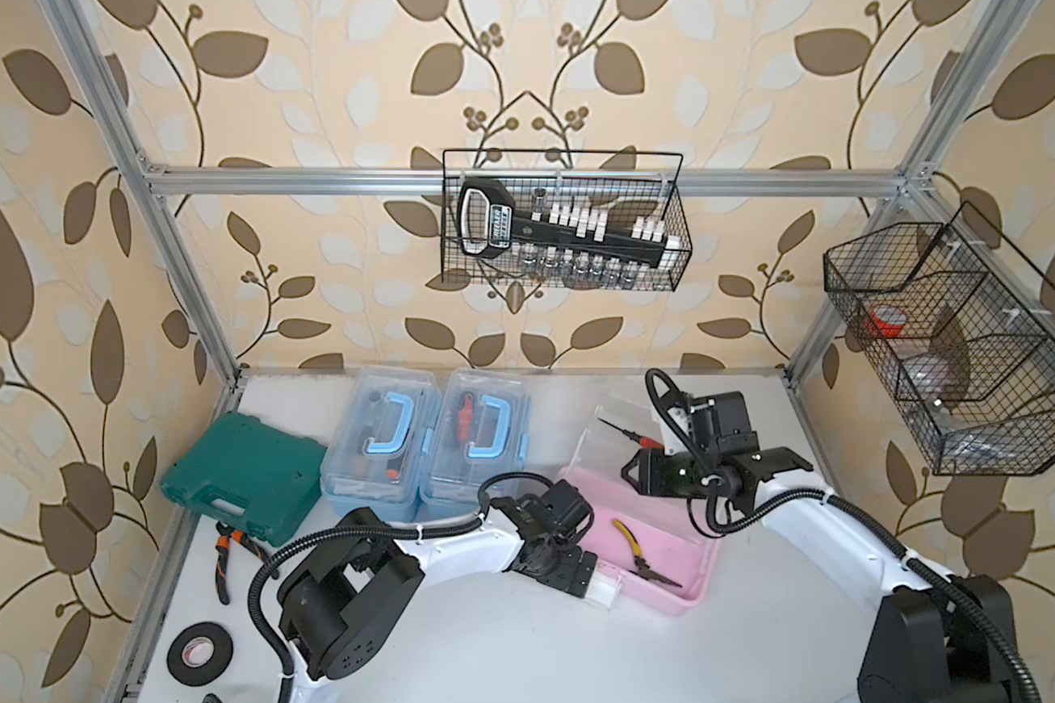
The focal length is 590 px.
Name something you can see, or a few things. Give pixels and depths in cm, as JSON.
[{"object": "black socket set holder", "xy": [489, 227], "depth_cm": 88.0}, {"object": "orange screwdriver far box", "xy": [464, 416], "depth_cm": 105.5}, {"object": "red tape roll", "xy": [883, 320], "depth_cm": 82.1}, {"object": "green tool case", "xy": [264, 479], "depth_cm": 100.4}, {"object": "black tape roll", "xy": [219, 662], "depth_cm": 85.0}]
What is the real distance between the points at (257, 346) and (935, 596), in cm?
114.7
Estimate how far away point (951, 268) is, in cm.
82.2
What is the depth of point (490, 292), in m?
1.117
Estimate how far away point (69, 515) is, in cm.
79.8
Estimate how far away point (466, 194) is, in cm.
84.4
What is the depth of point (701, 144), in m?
0.900
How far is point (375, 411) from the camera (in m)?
1.064
